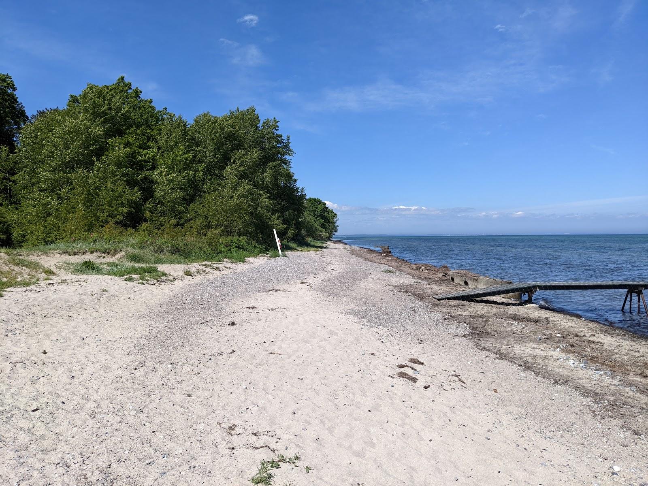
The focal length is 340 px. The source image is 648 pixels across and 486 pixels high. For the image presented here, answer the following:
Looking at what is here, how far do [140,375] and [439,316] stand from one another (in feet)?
37.7

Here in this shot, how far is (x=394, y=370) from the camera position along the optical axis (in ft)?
26.2

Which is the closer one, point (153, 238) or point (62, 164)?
point (153, 238)

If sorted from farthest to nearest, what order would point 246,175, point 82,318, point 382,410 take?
point 246,175
point 82,318
point 382,410

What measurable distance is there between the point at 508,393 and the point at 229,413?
6.04 m

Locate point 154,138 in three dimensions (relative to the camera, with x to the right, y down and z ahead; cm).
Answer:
(-1733, -1069, 3472)

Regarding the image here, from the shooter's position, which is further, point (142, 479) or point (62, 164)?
point (62, 164)

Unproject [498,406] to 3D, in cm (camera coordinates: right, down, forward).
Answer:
(356, 333, 692)

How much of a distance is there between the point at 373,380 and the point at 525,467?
2.97 meters

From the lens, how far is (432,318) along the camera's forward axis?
13680 millimetres

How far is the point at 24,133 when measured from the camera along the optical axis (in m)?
31.7

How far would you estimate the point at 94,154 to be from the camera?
30453 mm

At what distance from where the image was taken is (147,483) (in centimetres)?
401

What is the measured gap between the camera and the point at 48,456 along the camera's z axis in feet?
14.0

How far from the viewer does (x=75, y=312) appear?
9.89m

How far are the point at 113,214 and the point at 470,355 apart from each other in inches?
1123

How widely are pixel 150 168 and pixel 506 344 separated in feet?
108

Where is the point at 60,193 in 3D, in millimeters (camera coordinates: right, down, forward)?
(-21599, -4034, 27766)

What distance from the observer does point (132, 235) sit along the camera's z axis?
24.0 metres

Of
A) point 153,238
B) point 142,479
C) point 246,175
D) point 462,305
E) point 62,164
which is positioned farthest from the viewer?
point 246,175

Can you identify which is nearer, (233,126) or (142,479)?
(142,479)

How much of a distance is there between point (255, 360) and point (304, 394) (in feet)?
5.88

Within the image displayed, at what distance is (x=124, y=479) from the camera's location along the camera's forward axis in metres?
4.04
